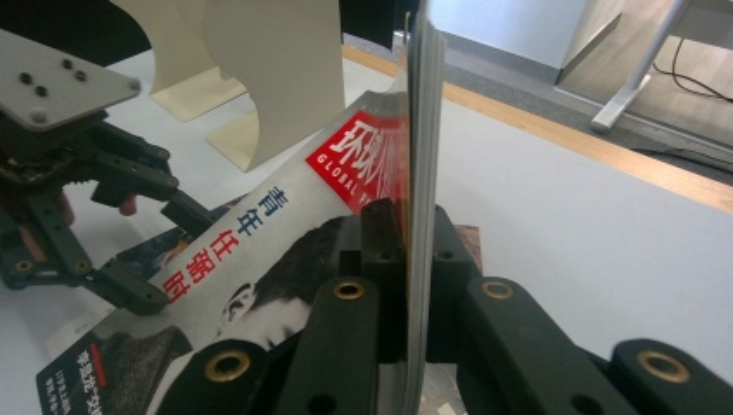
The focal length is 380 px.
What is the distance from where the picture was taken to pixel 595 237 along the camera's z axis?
1.021 ft

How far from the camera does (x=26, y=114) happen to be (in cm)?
16.3

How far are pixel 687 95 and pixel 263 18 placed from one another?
2.010 m

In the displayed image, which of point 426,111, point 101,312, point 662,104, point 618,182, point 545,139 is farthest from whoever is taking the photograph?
point 662,104

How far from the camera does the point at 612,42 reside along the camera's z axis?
195.4 centimetres

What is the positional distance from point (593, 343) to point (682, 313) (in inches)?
2.88

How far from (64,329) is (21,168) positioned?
134 mm

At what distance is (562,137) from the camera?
428 millimetres

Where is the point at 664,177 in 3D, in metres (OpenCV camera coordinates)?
(0.307, -0.030, 0.383)

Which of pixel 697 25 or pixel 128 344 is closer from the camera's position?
pixel 128 344

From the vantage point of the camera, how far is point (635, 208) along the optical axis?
332mm

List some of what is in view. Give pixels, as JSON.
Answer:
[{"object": "pages", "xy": [419, 130]}]

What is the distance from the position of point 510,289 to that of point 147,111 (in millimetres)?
492

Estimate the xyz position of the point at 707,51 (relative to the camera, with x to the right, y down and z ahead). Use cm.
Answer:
(170.1, -77.4, 186.0)

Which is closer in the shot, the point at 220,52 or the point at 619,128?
the point at 220,52

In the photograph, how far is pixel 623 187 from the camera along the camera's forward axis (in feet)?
1.149

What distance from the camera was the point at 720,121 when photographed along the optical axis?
1.496m

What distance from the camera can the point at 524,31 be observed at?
1.628 meters
